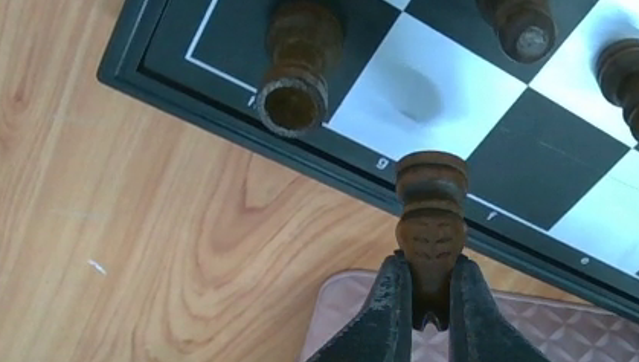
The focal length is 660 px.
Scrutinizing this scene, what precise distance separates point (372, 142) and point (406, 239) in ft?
0.122

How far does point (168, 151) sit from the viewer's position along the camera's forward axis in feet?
0.657

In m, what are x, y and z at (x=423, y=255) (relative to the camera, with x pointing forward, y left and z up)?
(0.135, -0.022, -0.015)

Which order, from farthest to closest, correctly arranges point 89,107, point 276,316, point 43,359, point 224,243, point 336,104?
point 43,359 > point 276,316 > point 224,243 > point 89,107 > point 336,104

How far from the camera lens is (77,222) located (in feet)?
0.722

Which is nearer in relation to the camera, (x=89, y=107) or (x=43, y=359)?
(x=89, y=107)

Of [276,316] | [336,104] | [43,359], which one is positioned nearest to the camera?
[336,104]

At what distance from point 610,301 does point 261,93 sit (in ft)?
0.446

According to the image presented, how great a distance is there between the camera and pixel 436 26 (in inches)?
5.79

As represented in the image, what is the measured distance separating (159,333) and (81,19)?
0.400ft

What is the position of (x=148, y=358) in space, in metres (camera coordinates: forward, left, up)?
(0.261, 0.062, -0.066)

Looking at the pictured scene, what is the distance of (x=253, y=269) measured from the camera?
0.751ft

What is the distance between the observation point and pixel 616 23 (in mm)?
142

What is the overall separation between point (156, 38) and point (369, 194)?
64mm

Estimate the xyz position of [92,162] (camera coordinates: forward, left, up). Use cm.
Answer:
(20.5, 6.4, 0.5)

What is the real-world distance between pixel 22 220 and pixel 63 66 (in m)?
0.060

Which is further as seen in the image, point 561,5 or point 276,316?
point 276,316

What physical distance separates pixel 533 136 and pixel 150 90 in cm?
9.3

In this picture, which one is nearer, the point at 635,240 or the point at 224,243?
the point at 635,240

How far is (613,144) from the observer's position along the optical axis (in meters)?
0.162

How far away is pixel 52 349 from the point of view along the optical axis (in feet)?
0.856

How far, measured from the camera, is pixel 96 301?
0.243m

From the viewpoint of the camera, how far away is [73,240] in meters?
0.225
